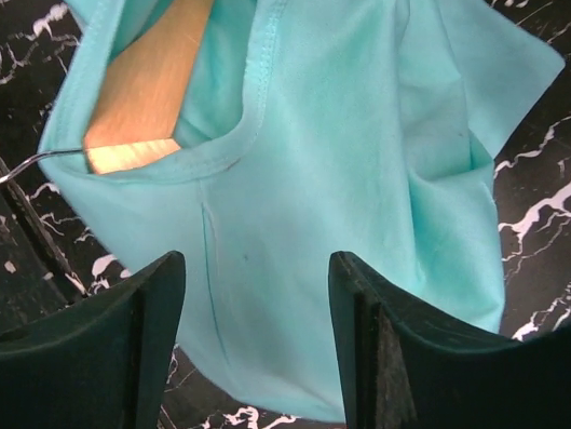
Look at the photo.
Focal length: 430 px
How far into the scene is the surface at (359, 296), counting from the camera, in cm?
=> 10.2 centimeters
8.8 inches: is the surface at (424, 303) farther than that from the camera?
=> nope
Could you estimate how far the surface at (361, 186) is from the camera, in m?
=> 0.213 meters
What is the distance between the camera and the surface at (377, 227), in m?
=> 0.214 meters
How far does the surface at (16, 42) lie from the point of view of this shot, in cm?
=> 28.5 centimeters
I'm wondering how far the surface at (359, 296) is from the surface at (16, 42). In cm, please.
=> 30.6 centimeters
